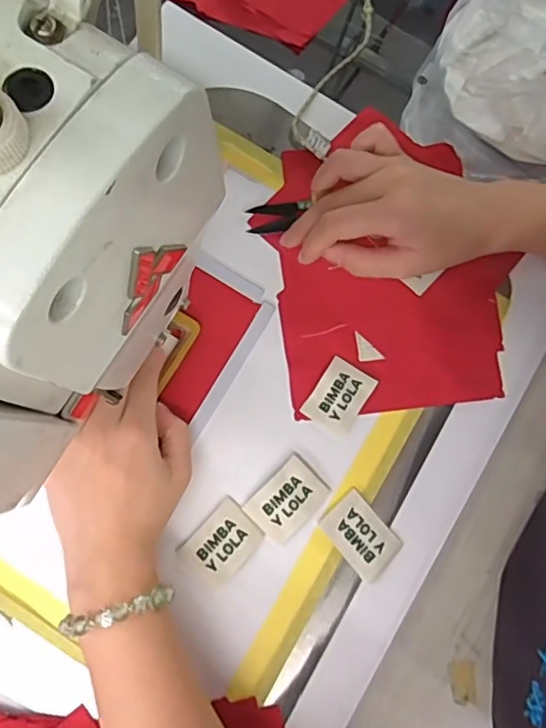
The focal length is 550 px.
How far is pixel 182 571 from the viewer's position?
14.32 inches

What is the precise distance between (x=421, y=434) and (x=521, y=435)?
0.08 meters

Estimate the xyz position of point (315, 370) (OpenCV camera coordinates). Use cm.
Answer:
(2.9, 0.3, 39.4)

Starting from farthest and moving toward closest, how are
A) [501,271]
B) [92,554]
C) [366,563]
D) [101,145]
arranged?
[501,271]
[366,563]
[92,554]
[101,145]

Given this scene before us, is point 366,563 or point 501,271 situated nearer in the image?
point 366,563

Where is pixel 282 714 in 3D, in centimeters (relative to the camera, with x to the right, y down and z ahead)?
(0.4, 21.6, 36.0)

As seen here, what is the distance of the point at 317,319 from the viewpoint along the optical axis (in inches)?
15.62

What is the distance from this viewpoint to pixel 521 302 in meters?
0.42

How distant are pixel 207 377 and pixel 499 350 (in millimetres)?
212

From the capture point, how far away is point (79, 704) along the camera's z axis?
348mm

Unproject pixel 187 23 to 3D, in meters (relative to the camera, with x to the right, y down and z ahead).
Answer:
(-0.068, -0.273, 0.423)

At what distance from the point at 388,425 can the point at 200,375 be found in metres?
0.14

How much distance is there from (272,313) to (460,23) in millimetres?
248

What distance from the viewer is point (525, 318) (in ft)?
1.40

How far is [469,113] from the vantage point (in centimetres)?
40.4

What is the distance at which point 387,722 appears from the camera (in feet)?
1.28

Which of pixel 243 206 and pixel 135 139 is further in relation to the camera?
pixel 243 206

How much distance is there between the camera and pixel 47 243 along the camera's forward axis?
0.13 metres

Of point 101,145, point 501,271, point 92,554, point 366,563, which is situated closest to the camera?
point 101,145

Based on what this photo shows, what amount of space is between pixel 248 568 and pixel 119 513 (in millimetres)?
100

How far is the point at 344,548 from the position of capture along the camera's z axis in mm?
374

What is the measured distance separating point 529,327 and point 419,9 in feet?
0.99

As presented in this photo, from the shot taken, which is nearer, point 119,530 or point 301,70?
point 119,530
